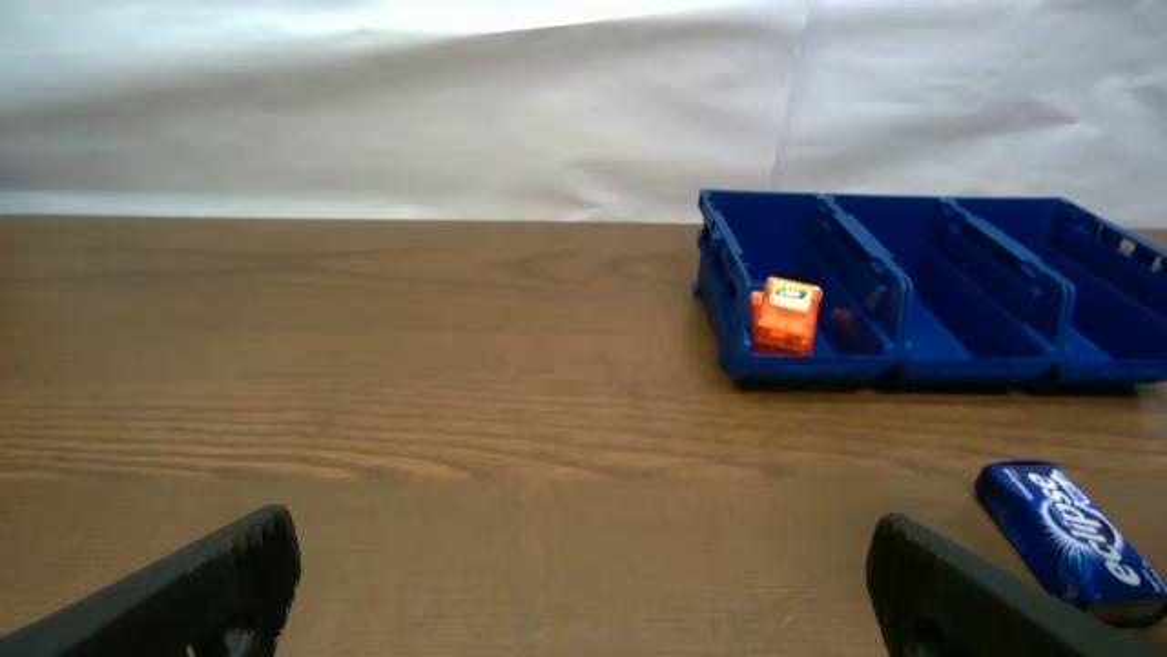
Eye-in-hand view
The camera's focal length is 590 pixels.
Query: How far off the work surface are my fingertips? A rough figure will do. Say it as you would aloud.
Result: Sixteen centimetres
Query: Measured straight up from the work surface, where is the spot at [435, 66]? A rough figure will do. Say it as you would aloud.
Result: Fifteen centimetres
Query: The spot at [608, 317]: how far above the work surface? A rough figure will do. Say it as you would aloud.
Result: Zero centimetres
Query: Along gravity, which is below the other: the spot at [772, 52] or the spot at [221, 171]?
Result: The spot at [221, 171]
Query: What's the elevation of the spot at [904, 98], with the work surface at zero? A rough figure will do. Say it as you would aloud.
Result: Thirteen centimetres
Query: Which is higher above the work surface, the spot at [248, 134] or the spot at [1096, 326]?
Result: The spot at [248, 134]
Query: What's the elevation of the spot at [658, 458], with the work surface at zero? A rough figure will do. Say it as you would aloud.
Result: Zero centimetres
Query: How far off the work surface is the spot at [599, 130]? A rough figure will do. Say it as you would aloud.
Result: Ten centimetres
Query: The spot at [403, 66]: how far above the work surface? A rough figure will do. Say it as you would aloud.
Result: Fifteen centimetres
